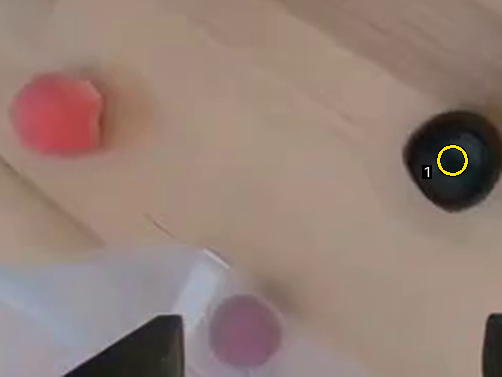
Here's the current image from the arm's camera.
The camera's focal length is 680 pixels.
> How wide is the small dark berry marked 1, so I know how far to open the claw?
2.5 cm wide.
